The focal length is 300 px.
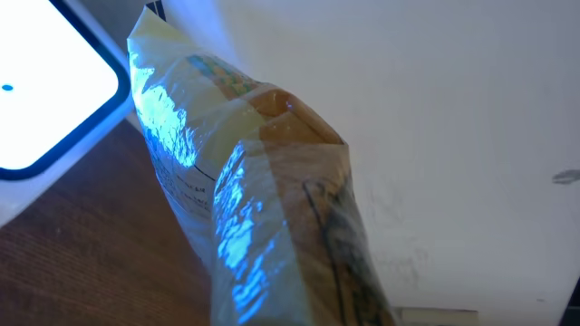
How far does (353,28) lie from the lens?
179mm

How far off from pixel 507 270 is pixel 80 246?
1.504ft

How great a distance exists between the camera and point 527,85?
0.187 metres

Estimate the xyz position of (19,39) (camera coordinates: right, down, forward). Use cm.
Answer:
(-13.3, -6.1, 14.5)

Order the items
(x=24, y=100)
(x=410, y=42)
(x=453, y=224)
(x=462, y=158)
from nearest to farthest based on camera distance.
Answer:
(x=24, y=100)
(x=410, y=42)
(x=462, y=158)
(x=453, y=224)

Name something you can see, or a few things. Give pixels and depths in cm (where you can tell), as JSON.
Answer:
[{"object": "scanner", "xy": [45, 91], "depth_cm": 15.4}, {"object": "bag", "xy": [245, 208]}]

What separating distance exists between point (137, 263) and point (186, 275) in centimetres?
5.9

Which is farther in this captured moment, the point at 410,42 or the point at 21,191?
the point at 410,42

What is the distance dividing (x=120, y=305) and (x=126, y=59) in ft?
0.646

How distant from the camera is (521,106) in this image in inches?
7.79

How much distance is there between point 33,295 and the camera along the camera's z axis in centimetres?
19.5

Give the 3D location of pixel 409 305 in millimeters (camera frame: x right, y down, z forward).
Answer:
(210, 248, 503)

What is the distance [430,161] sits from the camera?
0.249 m

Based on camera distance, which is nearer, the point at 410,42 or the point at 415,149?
the point at 410,42

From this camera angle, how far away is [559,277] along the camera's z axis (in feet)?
1.149

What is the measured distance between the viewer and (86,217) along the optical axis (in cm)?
23.2

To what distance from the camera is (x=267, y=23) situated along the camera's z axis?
18.6 cm

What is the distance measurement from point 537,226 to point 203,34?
1.153ft
